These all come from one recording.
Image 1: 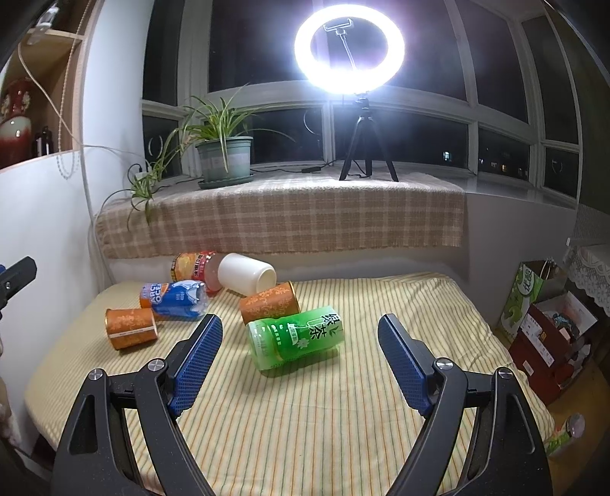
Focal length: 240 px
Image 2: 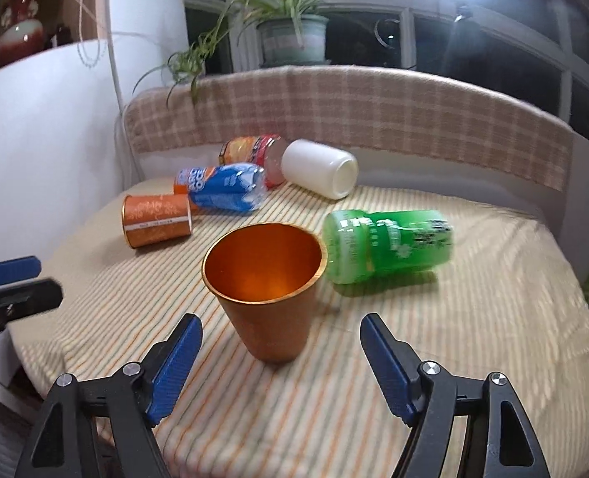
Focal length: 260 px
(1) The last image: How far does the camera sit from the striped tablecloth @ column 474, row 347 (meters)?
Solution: About 0.161 m.
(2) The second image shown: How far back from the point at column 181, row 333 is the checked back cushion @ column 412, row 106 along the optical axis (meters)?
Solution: I'd say 0.226 m.
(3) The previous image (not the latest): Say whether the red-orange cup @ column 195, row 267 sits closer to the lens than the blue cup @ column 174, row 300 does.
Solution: no
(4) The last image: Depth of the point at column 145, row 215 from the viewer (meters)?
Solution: 0.265 m or so.
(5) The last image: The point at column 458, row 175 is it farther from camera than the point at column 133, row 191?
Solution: no
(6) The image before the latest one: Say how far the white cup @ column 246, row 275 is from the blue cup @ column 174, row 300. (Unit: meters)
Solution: The distance is about 0.136 m.
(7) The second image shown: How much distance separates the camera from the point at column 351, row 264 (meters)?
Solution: The depth is 0.198 m.
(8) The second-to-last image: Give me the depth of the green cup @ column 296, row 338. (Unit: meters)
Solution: Roughly 0.266 m from the viewpoint.
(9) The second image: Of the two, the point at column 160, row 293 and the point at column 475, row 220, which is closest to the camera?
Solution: The point at column 160, row 293 is closer.
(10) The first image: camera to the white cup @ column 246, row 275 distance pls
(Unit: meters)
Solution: I'd say 0.402 m.
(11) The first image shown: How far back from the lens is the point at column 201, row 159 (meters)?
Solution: The point at column 201, row 159 sits about 0.507 m away.
